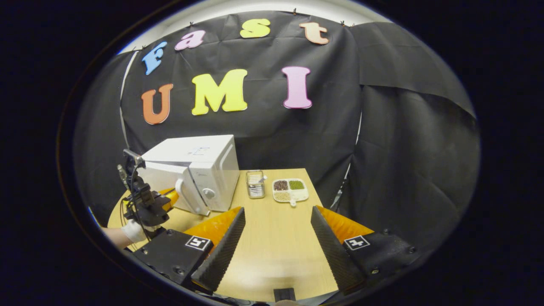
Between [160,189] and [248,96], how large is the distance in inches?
27.78

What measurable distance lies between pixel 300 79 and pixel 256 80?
0.259m

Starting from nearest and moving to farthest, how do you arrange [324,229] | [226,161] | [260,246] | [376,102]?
[324,229]
[260,246]
[226,161]
[376,102]

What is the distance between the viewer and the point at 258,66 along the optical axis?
634 mm

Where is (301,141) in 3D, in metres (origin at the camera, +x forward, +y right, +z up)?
(0.830, 0.172, 0.108)

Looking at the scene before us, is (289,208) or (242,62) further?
(242,62)

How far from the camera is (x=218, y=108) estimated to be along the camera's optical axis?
72.5cm

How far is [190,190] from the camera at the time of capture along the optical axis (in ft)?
1.221

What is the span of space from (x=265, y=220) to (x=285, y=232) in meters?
0.092

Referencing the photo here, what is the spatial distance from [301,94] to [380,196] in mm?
847

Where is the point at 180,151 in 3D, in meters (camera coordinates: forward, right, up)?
(0.446, -0.365, 0.023)

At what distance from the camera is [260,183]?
0.558 m

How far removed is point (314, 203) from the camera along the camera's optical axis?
0.528 meters

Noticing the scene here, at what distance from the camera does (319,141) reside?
2.738 ft

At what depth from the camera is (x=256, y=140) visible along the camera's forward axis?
0.804 metres

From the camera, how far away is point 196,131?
758 mm

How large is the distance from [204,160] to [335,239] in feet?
1.369

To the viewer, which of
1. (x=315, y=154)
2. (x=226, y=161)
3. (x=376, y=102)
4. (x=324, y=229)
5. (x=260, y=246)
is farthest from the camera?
(x=315, y=154)

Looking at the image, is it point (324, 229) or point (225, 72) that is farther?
point (225, 72)

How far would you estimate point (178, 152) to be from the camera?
43.8 cm

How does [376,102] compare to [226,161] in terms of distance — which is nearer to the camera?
[226,161]

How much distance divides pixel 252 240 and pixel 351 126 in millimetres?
911

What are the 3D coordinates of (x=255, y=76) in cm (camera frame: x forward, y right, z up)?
(66.0, -10.6, 53.4)
